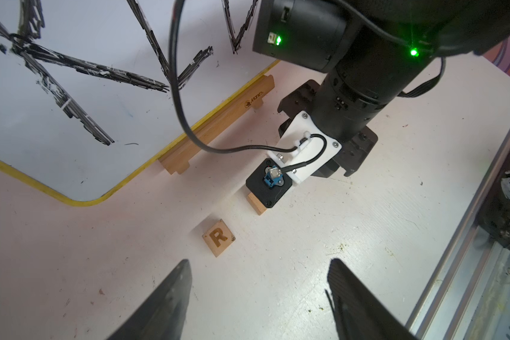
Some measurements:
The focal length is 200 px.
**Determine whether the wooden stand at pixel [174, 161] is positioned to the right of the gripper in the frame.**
no

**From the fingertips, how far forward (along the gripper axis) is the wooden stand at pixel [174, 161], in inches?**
Close to 6.2 inches.

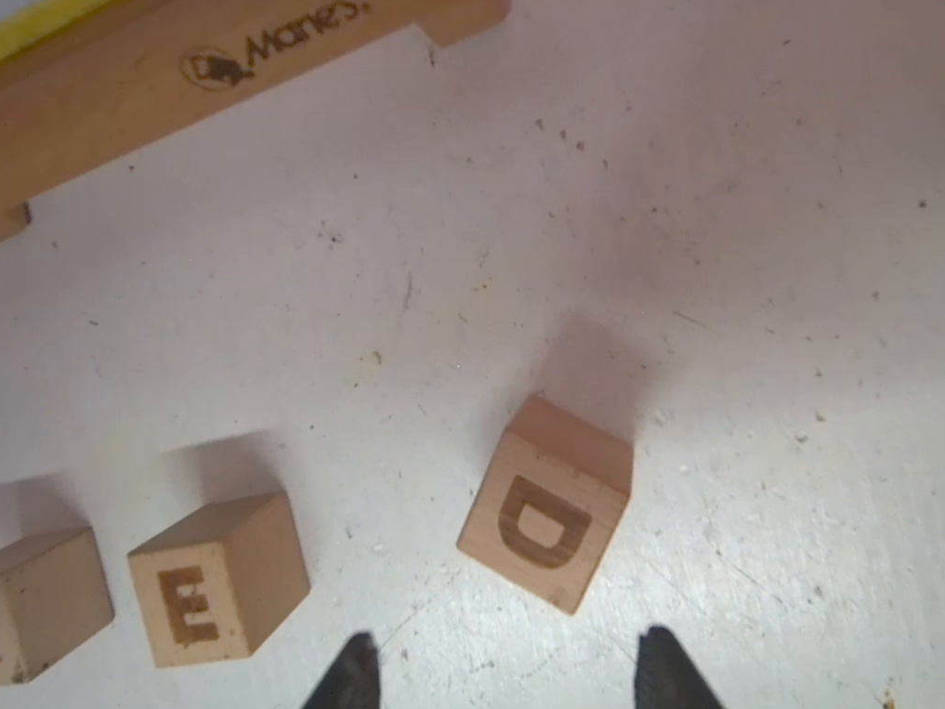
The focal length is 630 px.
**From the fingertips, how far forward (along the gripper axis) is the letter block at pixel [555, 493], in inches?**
Close to 1.7 inches.

